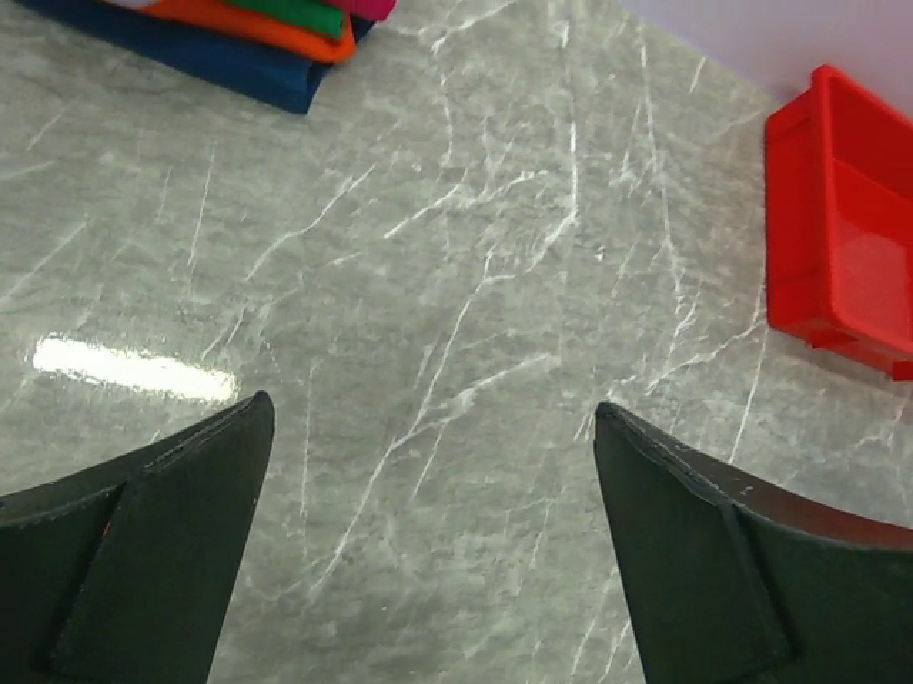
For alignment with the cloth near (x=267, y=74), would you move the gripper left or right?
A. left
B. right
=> A. left
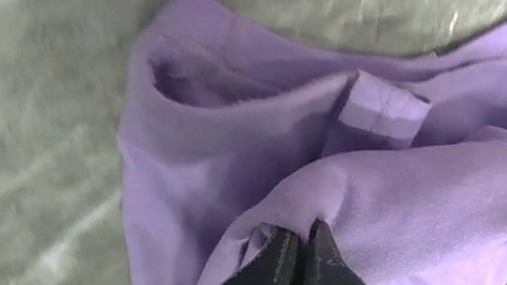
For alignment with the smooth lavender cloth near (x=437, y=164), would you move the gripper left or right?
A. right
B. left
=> A. right
